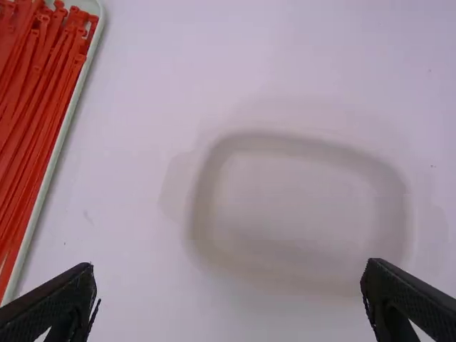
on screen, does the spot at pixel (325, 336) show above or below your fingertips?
below
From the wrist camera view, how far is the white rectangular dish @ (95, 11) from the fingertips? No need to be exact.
362 mm
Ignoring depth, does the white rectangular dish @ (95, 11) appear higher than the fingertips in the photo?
yes
